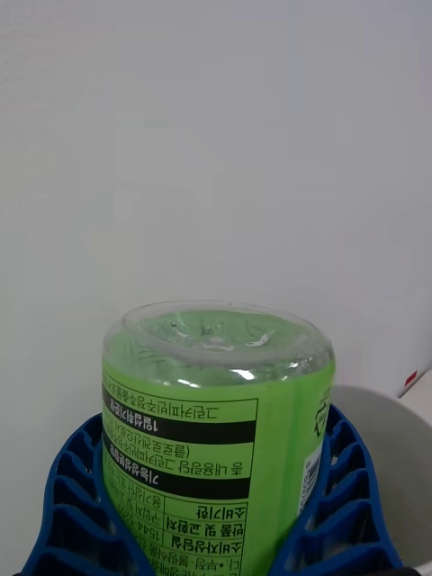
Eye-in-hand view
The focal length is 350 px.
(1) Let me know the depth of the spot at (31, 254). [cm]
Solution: approximately 22.9 cm
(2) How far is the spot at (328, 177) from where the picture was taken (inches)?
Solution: approximately 14.1 in
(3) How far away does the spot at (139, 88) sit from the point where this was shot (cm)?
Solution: approximately 23.4 cm
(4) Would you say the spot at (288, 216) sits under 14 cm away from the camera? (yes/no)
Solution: no
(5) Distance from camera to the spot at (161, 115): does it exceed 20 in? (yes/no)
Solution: no
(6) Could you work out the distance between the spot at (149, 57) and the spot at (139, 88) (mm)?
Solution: approximately 21 mm
